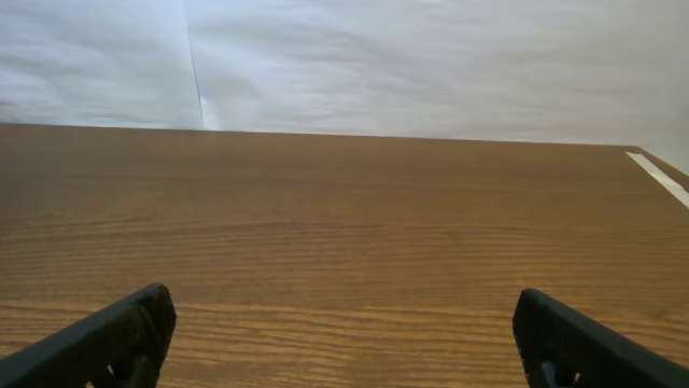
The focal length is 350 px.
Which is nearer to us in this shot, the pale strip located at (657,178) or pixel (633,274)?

pixel (633,274)

